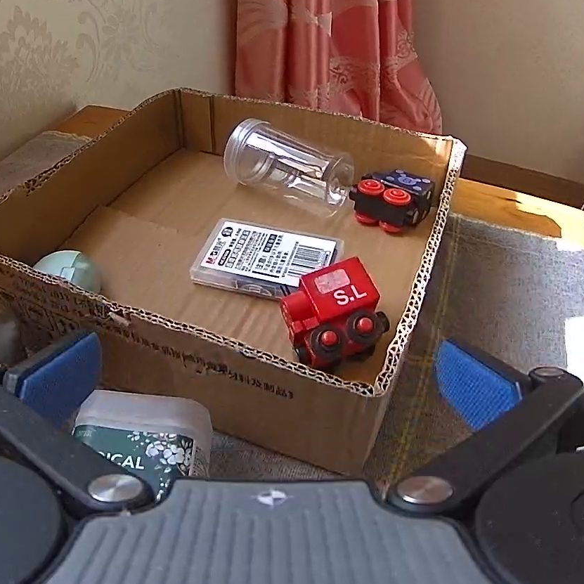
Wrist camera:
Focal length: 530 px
Would the cardboard box near (138, 198) be cut away before the middle if you cropped the photo bit by bit from its left side?
(1) no
(2) yes
(2)
Where would you grab the cardboard box near (138, 198), its left or right side, to pull it out toward the nearest side edge of the image?
(1) left
(2) right
(1)
